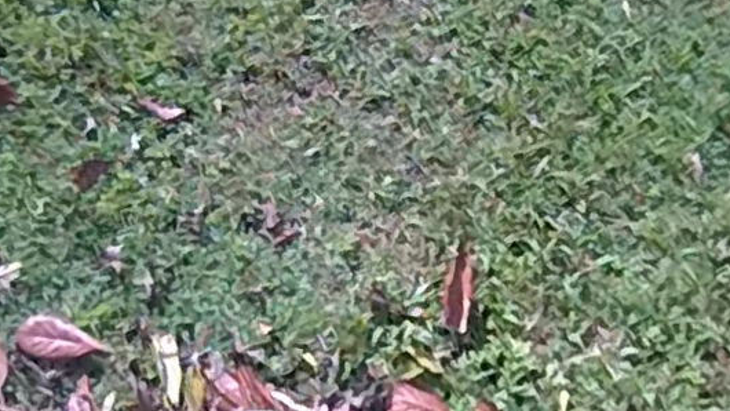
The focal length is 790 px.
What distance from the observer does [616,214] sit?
1.423 m

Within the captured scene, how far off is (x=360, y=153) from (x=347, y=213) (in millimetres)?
121

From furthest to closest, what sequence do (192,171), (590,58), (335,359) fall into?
(590,58)
(192,171)
(335,359)

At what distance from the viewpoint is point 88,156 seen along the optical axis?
133.8 cm

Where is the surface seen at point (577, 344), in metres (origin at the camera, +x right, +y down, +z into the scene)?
(0.327, 0.209, 1.318)

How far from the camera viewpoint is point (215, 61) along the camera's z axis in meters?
1.472

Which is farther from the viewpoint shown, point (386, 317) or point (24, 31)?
point (24, 31)

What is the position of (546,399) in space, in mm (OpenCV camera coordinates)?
(264, 281, 1263)

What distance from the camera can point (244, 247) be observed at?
131.1cm

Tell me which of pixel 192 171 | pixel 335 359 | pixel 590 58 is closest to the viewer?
pixel 335 359

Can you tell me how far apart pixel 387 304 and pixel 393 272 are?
5.8 centimetres

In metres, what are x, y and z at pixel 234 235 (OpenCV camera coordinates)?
(-0.220, 0.046, 1.319)

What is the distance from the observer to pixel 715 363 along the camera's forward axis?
1326 mm

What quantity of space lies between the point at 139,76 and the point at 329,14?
0.403 metres

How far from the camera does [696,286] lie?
1376 millimetres

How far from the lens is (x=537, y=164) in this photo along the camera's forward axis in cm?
145.0

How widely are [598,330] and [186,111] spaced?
0.788 meters

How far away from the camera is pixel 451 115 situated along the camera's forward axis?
1500 mm

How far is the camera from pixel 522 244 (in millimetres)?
1382

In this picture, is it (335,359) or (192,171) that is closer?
(335,359)

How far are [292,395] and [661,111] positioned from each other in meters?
0.849

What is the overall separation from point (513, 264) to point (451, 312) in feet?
0.479

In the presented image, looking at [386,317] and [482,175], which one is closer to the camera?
[386,317]
